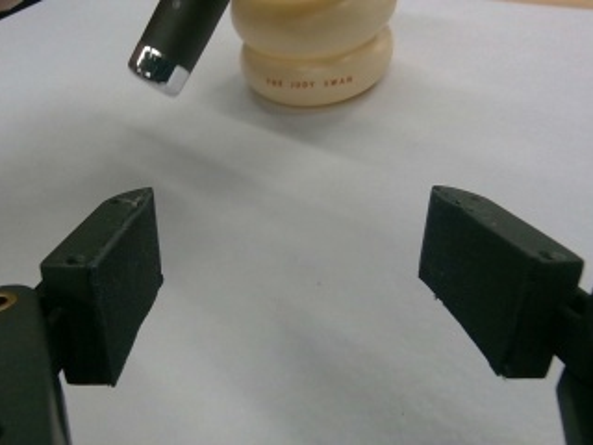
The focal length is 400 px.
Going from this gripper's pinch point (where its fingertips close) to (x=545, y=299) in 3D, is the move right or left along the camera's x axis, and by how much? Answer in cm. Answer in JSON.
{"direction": "right", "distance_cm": 4.6}

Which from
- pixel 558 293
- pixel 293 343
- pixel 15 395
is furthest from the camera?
pixel 293 343

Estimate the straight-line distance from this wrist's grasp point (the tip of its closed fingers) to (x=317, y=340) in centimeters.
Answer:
6.0

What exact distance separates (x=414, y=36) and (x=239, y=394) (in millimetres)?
289

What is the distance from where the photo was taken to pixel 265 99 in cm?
27.8

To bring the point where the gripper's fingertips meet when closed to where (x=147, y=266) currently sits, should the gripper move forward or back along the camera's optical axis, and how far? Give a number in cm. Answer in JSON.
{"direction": "back", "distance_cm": 2.1}

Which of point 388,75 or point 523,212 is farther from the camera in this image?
point 388,75

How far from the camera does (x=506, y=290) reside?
81 millimetres

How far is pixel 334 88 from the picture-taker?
0.247 metres

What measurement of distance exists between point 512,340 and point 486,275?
0.043ft

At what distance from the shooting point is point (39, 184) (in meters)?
0.238

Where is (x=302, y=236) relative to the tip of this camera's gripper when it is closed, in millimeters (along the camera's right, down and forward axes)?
(4, 0, 80)

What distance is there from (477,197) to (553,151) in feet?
0.490

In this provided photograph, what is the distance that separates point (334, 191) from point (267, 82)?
0.092 metres

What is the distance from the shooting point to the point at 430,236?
0.346 feet

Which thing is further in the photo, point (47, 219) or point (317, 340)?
point (47, 219)

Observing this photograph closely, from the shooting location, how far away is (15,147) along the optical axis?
27.0cm

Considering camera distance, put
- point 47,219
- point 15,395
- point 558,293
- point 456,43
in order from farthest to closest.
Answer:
point 456,43 > point 47,219 > point 558,293 > point 15,395

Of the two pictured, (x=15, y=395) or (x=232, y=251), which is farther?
(x=232, y=251)

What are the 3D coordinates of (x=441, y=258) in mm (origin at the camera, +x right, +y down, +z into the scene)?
(35, 9, 101)

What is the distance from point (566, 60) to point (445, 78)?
7.6 centimetres

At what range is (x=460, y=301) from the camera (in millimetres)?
95

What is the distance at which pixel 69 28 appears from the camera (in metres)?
0.414

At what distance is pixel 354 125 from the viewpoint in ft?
0.811

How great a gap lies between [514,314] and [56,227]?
8.63 inches

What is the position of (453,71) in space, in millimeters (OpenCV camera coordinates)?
(104, -101, 277)

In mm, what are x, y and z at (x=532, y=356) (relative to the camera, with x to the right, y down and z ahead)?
(45, 26, 81)
